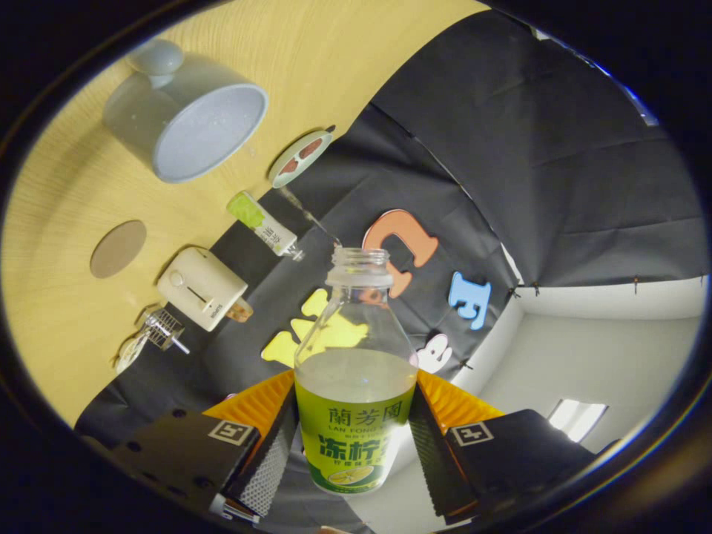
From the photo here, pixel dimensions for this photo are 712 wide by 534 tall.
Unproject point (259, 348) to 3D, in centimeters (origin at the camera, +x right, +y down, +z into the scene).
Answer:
(-33.7, 32.4, 74.5)

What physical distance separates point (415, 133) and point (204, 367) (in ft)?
4.30

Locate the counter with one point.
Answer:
(69, 222)

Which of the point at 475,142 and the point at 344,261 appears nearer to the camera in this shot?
the point at 344,261

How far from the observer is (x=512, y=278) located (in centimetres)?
126.3

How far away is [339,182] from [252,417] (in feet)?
2.65

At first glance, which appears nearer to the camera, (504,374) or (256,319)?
(256,319)

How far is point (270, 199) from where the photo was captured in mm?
696

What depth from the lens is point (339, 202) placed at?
789 mm

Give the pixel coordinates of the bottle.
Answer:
(355, 386)

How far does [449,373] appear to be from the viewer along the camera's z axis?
118.3cm

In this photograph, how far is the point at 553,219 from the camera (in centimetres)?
71.5

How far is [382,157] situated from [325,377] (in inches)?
35.43

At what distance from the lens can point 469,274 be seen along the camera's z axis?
1104mm

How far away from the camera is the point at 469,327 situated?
3.849 feet

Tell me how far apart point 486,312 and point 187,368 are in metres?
1.49

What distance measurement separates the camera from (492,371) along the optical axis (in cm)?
133.2

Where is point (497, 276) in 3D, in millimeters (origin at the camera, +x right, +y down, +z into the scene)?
(806, 57, 1195)

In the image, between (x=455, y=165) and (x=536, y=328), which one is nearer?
(x=455, y=165)
